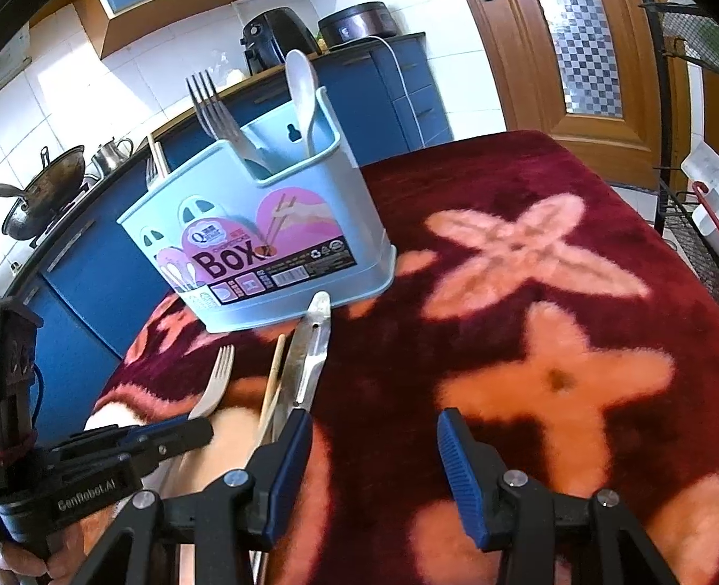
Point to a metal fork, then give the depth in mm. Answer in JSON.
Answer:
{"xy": [212, 112], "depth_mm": 193}

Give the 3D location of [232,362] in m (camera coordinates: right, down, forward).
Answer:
(-0.095, 0.050, 0.227)

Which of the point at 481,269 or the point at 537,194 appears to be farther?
the point at 537,194

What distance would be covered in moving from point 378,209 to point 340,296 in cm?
13.0

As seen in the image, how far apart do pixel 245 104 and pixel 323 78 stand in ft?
0.990

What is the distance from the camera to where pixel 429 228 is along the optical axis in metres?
0.266

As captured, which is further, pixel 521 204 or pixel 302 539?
pixel 521 204

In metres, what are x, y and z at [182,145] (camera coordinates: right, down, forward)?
(-0.419, -0.364, 0.646)

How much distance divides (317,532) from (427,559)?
50 millimetres

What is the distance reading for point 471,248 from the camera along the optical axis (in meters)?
0.225

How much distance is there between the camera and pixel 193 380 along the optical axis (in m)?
0.231

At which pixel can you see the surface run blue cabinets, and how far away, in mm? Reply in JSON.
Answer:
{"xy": [373, 91], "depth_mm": 1046}

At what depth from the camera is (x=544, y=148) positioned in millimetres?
313

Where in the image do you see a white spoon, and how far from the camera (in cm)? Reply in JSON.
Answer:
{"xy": [303, 91], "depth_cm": 18.4}

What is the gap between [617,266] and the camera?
157 millimetres

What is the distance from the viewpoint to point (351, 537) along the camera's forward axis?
0.106 meters

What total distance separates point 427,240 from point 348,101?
0.953 m

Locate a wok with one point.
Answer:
(47, 187)

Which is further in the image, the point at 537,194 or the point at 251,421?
the point at 537,194

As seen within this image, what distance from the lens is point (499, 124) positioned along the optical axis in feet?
4.224

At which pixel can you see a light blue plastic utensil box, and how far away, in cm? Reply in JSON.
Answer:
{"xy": [266, 240], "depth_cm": 20.8}

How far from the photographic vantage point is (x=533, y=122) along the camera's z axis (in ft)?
3.750
